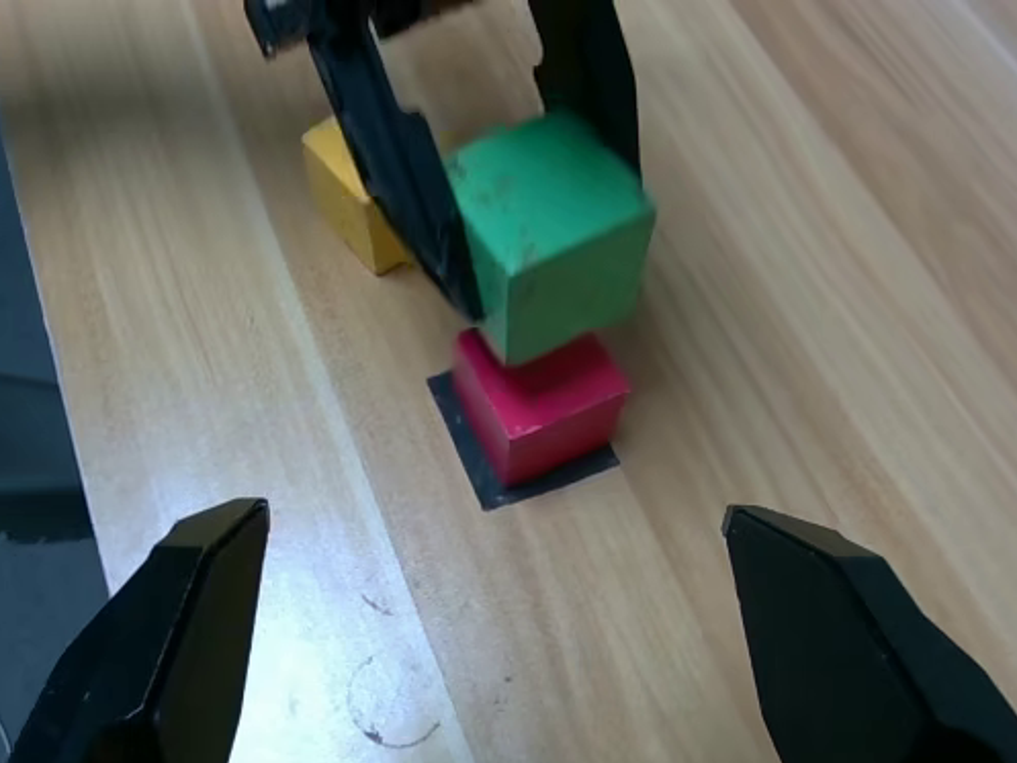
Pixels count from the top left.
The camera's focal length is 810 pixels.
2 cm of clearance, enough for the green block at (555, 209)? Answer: No.
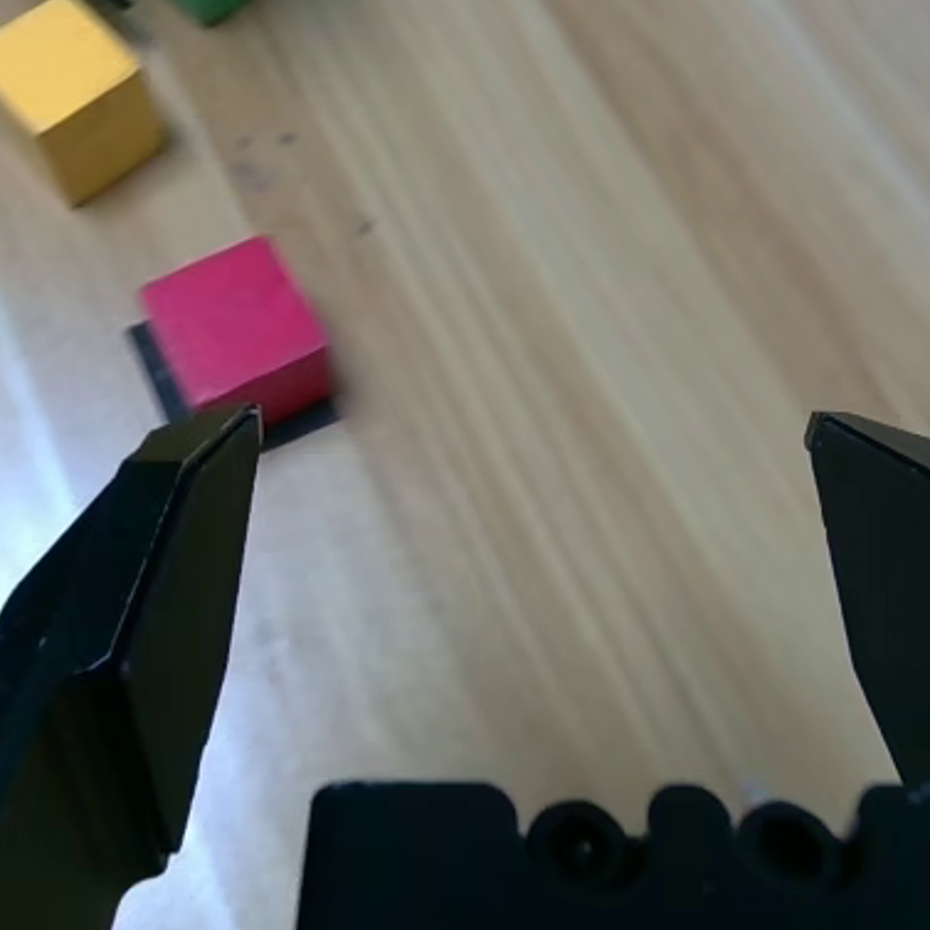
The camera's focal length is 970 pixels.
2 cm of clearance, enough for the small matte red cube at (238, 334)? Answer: No.
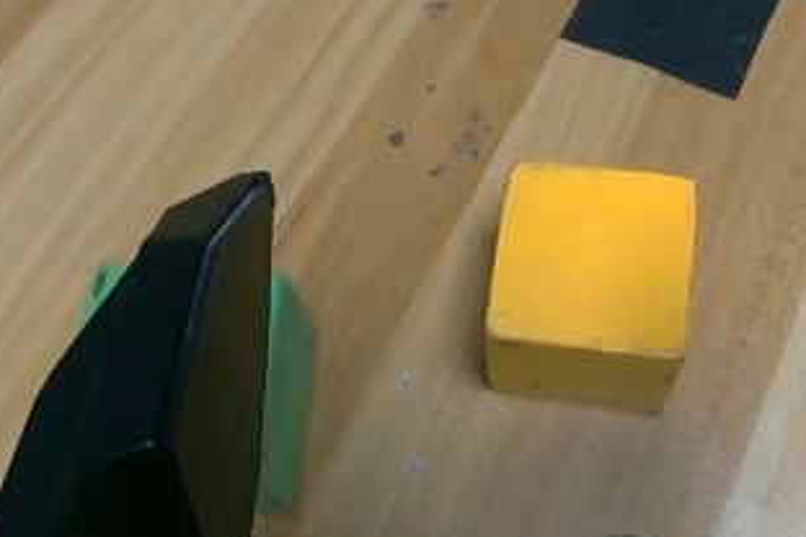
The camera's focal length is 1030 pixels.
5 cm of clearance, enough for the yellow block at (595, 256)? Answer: Yes.
